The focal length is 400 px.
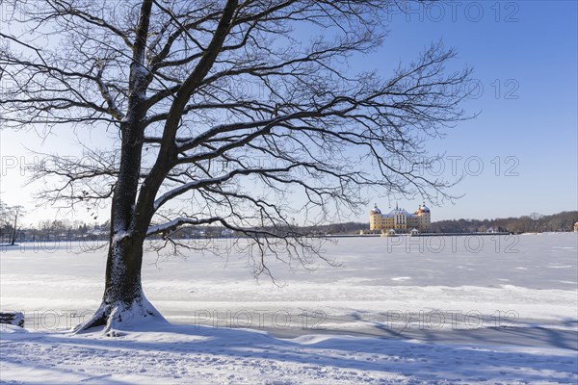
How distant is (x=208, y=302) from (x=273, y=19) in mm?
8775

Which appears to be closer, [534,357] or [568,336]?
[534,357]

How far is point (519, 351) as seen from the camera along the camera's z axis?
6.18 m

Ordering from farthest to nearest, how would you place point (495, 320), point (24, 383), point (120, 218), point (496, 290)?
point (496, 290), point (495, 320), point (120, 218), point (24, 383)

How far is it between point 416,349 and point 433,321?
13.3 ft

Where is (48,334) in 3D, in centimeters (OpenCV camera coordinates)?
(-418, 247, 695)

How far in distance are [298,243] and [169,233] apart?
310 centimetres

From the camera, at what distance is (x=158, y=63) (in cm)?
852

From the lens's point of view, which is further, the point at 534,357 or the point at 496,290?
the point at 496,290

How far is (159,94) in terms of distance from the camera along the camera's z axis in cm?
866

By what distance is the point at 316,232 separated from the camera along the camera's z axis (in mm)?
9570

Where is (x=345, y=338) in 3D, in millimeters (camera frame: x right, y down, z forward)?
(959, 2483, 6793)

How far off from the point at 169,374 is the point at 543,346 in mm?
6729

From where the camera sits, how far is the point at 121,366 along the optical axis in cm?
478

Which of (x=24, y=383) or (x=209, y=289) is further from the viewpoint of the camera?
(x=209, y=289)

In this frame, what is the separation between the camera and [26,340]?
20.6 ft

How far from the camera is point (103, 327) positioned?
7488 millimetres

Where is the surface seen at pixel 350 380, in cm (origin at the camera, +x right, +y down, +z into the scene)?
(67, 206, 438)

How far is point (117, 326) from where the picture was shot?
7359 mm

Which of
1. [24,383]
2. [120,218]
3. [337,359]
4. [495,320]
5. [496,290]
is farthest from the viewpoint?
[496,290]

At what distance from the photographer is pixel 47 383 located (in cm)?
416

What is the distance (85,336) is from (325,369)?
14.4 feet

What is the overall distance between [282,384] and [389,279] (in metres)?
13.9
